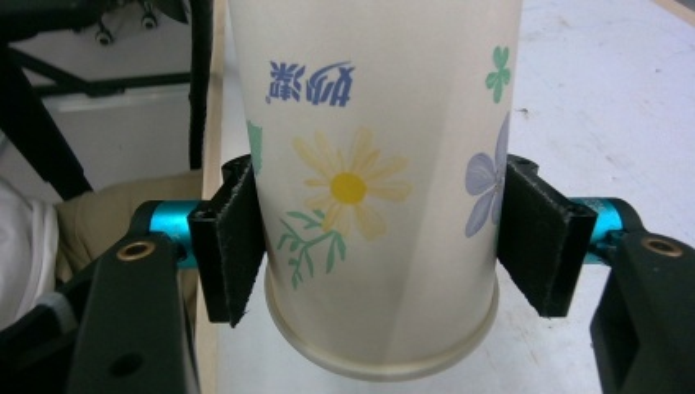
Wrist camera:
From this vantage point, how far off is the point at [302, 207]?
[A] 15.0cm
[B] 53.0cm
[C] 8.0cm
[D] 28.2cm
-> C
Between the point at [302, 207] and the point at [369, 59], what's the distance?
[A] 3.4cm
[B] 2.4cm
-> A
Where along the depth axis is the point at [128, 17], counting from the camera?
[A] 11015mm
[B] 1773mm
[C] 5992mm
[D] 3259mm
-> B
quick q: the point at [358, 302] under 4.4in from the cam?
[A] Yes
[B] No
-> A
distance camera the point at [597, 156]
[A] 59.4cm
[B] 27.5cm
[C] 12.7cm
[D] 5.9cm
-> B
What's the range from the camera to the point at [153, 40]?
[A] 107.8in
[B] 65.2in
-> B
